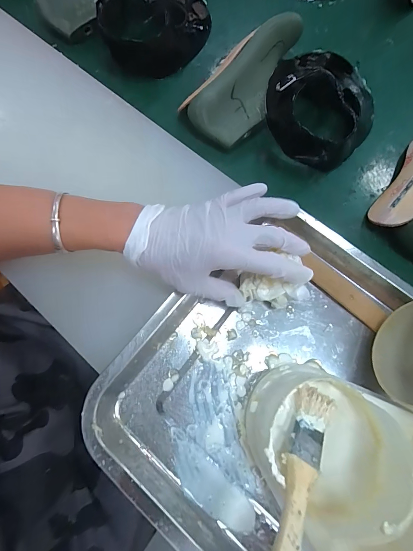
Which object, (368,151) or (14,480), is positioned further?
(368,151)

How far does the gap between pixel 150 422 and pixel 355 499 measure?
0.16 metres

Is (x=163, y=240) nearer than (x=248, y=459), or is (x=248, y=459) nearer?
(x=163, y=240)

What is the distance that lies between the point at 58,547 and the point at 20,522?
0.06 meters

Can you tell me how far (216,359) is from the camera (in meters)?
0.29

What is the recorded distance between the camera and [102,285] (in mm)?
296

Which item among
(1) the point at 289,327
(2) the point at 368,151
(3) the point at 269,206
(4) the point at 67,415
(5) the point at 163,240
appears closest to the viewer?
(5) the point at 163,240

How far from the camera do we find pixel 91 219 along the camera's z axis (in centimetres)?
24.5

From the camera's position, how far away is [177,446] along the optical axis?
272 mm

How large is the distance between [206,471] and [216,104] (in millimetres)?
400

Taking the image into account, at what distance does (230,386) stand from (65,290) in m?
0.18

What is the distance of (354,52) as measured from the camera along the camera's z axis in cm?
44.6

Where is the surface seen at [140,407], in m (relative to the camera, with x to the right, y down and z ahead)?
(-0.059, 0.112, 0.276)

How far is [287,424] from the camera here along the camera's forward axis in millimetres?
243

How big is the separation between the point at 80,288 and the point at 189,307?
0.370 ft

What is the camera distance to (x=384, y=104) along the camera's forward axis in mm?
433

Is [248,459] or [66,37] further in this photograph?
[66,37]

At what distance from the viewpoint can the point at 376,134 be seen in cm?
41.3

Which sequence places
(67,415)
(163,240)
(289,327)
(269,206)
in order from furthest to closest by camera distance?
(67,415) > (289,327) > (269,206) > (163,240)

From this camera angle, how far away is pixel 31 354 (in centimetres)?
35.8

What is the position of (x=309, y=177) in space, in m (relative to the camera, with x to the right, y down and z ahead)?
(0.141, -0.138, 0.391)

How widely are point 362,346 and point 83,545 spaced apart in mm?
345

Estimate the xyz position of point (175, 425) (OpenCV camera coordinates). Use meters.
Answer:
(-0.028, 0.125, 0.274)
